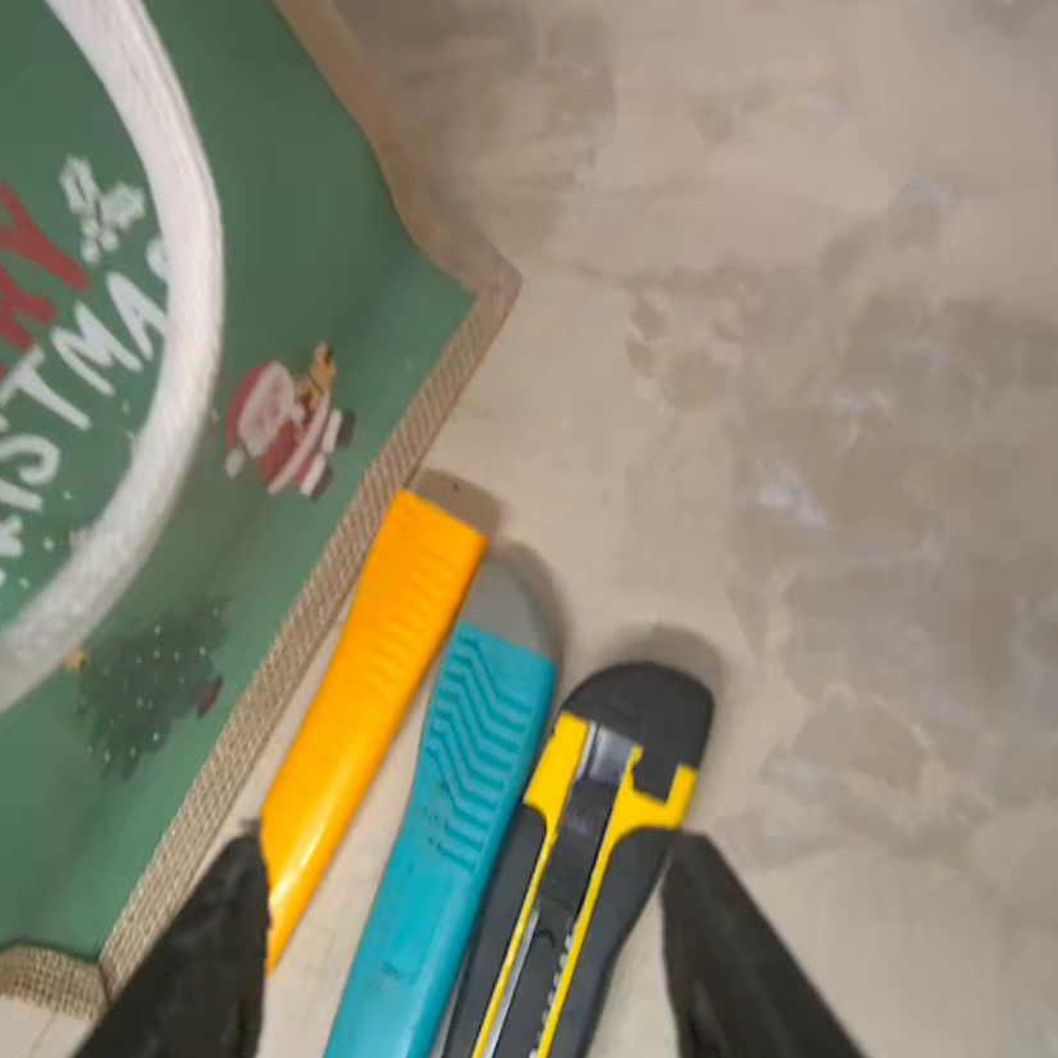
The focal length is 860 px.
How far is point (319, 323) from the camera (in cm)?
26.1
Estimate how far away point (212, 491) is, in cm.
24.0
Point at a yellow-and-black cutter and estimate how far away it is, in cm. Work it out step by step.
Location: (621, 760)
Opposite edges: (483, 902), (616, 955)
Size in the image = √((616 − 483)² + (955 − 902)²) = 143 px
Physical size ≈ 3.5 cm
Distance from the camera = focal length × physical size ÷ size in the image = 860 × 3.5 ÷ 143 = 21.0 cm
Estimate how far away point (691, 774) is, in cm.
22.1
